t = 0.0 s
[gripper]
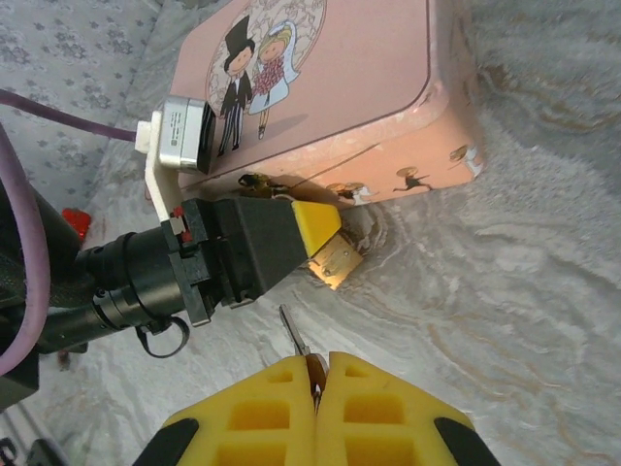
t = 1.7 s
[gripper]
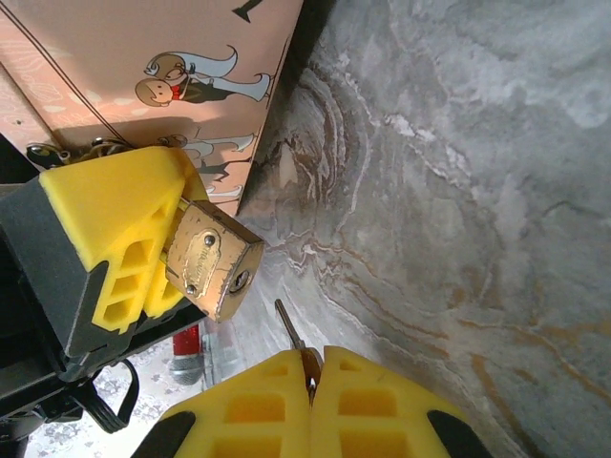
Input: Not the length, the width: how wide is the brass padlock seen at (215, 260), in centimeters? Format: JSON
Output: {"estimate_cm": 2.7}
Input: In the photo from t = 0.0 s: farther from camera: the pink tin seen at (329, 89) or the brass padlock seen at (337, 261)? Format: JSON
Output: {"estimate": "brass padlock"}
